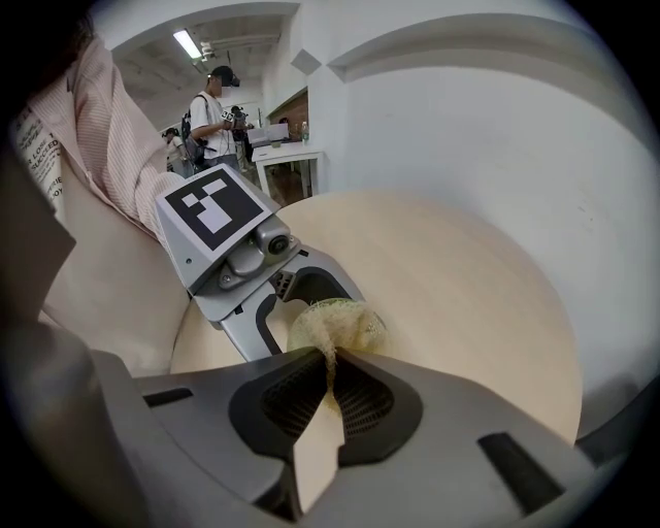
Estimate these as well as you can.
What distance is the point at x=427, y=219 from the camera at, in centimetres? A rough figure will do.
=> 40 centimetres
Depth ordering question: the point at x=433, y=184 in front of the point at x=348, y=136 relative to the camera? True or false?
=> true
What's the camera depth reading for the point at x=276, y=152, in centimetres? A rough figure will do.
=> 107 centimetres
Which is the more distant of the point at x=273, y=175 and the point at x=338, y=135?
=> the point at x=273, y=175
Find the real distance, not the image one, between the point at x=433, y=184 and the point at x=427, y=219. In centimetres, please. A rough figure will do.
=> 37 centimetres
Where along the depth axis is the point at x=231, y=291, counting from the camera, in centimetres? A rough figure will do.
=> 11 centimetres
